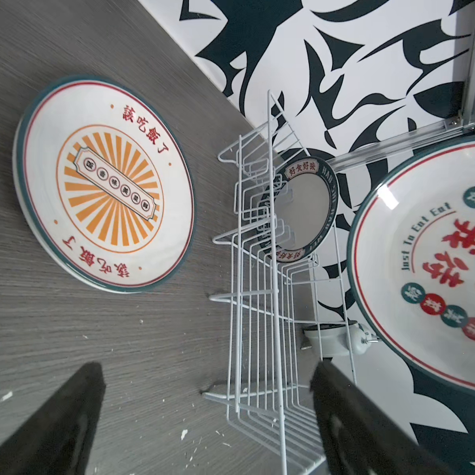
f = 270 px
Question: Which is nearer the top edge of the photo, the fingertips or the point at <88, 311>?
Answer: the point at <88, 311>

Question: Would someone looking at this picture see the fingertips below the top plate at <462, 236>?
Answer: yes

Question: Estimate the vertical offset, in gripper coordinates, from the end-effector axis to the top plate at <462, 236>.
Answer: down by 0.9 in

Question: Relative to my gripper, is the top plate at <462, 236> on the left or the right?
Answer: right

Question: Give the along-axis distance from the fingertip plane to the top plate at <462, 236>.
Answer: ~5.7 in

